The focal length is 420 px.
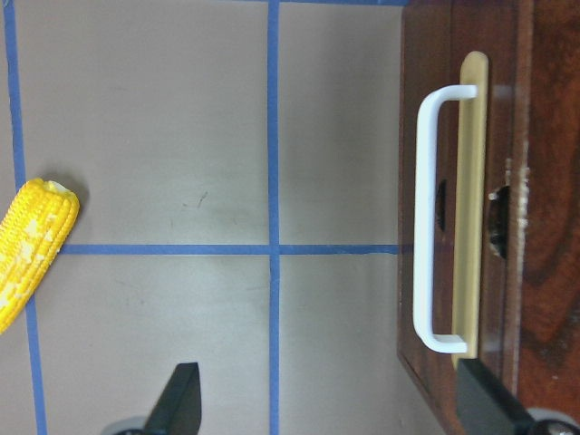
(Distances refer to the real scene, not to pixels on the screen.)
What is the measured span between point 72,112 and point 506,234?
1.241ft

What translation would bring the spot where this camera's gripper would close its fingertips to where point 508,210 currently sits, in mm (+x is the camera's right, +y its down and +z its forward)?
(102, -62, 62)

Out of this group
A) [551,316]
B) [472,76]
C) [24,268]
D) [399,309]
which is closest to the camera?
[551,316]

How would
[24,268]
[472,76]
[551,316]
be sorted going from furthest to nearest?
[24,268], [472,76], [551,316]

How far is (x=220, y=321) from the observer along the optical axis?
431 millimetres

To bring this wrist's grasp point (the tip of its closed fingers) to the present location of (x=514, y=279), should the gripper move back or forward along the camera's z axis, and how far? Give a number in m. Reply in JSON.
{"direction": "forward", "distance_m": 0.059}

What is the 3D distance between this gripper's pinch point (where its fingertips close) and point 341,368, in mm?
305

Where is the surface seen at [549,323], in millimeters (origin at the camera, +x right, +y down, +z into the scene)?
(135, 55, 220)

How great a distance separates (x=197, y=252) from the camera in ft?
1.376

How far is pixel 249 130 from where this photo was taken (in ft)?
1.327

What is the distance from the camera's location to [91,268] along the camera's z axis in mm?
417

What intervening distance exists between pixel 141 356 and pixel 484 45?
1.335 ft

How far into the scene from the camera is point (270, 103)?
0.402 meters

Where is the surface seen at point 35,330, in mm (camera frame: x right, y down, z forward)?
(-259, 112, 422)

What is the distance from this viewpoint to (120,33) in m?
0.386

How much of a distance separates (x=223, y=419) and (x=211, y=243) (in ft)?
0.628

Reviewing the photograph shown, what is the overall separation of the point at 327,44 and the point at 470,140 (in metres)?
0.201

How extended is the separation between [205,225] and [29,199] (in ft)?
0.498

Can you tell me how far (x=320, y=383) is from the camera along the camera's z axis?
447 mm

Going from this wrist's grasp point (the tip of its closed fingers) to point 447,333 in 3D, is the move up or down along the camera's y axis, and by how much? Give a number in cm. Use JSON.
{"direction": "down", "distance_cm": 2.3}

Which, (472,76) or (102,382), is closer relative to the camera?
(472,76)

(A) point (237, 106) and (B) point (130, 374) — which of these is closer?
(A) point (237, 106)

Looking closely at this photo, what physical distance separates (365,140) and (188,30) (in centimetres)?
19.5

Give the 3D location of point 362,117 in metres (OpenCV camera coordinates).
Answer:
(0.068, -0.099, 0.408)

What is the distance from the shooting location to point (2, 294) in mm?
372

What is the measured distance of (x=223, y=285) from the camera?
42.6 cm
